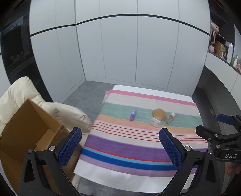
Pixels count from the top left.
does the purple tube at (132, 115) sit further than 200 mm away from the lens Yes.
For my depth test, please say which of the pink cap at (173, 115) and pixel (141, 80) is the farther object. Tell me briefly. Pixel (141, 80) sits farther back.
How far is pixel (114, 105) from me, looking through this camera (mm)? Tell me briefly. Its depth is about 464 mm.
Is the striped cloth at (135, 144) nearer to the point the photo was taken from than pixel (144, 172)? No.
